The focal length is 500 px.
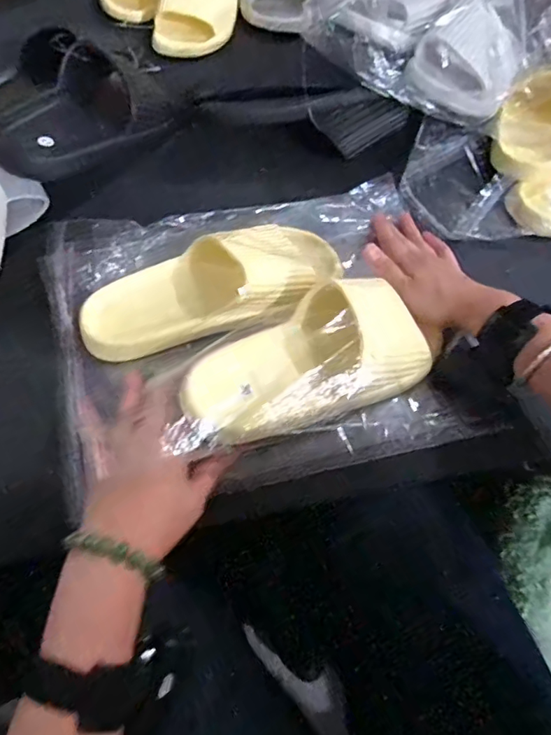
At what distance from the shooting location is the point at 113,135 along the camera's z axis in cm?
53.8

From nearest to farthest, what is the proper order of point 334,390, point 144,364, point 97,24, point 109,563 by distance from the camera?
point 109,563 < point 334,390 < point 144,364 < point 97,24

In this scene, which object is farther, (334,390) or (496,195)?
(496,195)

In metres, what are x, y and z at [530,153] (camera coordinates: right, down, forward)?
(0.279, -0.234, 0.549)

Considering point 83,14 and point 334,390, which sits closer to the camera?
point 334,390

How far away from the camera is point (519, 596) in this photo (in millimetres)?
597

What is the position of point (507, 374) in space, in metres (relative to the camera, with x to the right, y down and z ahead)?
(0.197, 0.006, 0.425)

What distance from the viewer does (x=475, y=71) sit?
516mm

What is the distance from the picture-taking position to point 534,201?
54.3cm

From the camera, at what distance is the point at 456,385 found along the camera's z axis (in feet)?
1.47

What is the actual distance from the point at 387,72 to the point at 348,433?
377mm

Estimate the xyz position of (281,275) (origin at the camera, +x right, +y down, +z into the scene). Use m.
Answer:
(0.005, -0.083, 0.455)

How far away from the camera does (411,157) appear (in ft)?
1.89

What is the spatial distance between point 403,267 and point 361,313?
9.2 cm

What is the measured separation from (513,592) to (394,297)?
1.319ft

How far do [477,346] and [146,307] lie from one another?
11.85 inches

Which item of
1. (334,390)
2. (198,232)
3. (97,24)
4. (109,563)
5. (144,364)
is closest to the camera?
(109,563)

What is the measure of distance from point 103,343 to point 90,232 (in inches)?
5.29

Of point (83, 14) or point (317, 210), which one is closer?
point (317, 210)

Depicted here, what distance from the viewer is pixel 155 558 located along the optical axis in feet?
1.08

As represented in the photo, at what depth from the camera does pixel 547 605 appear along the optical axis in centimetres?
61.5

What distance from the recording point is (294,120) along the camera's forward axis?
55.2 cm

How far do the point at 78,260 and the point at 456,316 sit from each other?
1.193 ft
